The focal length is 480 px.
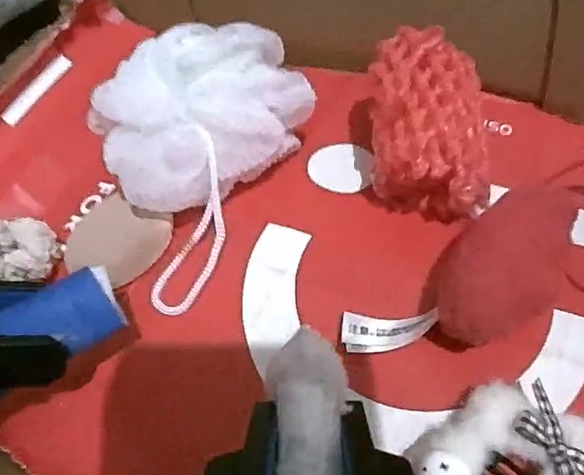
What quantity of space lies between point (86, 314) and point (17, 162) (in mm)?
151

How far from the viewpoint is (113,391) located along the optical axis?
161 millimetres

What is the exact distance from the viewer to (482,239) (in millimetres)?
142

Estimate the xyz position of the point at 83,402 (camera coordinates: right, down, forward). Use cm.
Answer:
(-7.9, 6.0, 15.9)

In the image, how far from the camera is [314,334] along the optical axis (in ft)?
0.396

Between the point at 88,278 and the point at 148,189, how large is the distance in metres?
0.051

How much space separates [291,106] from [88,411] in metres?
0.142

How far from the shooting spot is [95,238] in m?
0.199

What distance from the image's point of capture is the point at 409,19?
0.218 m

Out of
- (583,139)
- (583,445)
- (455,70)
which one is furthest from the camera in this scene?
(583,139)

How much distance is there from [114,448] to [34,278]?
0.286 feet

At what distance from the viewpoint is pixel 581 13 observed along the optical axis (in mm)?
168

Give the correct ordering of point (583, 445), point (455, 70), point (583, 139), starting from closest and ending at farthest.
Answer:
point (583, 445) → point (455, 70) → point (583, 139)

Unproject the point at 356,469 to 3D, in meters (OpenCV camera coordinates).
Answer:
(0.013, 0.045, 0.085)

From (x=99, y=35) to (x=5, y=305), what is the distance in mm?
214

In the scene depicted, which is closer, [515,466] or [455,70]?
[515,466]

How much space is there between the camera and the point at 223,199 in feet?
0.684

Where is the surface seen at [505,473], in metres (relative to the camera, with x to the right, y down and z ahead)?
(0.059, 0.064, 0.110)

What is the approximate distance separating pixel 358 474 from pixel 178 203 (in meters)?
0.133

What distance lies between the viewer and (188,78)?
0.593ft

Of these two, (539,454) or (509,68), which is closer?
(539,454)

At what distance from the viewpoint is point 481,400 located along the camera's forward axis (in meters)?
0.127

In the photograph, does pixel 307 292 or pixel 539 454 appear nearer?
pixel 539 454
